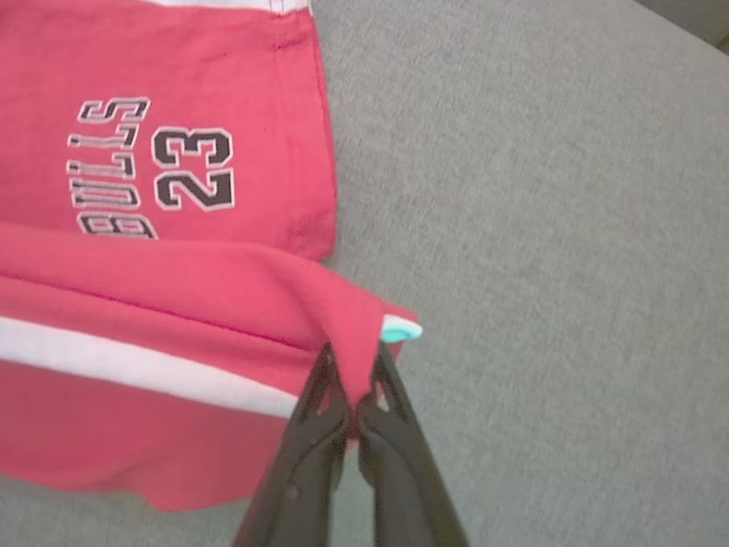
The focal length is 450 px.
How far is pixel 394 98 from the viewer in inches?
8.71

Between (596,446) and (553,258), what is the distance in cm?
9.0

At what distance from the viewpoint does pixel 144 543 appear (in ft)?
0.561

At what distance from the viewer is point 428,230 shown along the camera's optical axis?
210 millimetres

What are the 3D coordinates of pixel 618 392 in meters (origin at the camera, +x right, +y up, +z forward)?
(0.120, -0.056, 0.213)

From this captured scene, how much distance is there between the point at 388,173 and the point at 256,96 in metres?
0.066

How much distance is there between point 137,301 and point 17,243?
3.2 centimetres

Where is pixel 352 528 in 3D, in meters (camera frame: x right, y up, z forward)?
(-0.005, -0.106, 0.179)

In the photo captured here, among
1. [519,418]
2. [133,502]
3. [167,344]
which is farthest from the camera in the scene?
[519,418]

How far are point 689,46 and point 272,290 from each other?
0.309 m

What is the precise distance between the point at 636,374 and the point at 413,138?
0.505 ft

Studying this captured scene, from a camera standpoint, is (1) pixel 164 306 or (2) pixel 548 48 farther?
(2) pixel 548 48

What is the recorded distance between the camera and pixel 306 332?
104mm

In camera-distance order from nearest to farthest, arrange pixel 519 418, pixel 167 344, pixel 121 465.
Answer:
pixel 167 344
pixel 121 465
pixel 519 418

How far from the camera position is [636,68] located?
25.9 centimetres

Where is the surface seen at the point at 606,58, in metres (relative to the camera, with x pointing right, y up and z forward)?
(0.129, 0.114, 0.256)

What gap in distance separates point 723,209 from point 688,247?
1.34 inches

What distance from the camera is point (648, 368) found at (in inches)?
8.58

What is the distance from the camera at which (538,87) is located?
239 millimetres

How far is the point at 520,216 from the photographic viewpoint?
22.0 centimetres

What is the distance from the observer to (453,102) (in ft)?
0.745

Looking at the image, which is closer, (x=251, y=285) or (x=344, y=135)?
(x=251, y=285)

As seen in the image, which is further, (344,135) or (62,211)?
(344,135)
